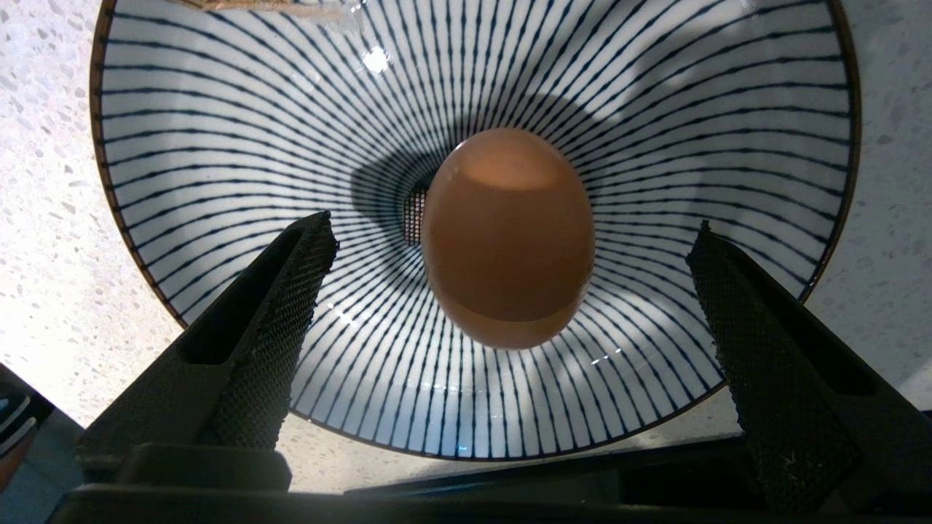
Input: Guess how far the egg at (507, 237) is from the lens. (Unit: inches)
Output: Around 4.0 inches
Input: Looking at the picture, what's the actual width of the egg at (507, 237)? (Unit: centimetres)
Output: Around 4.1 centimetres
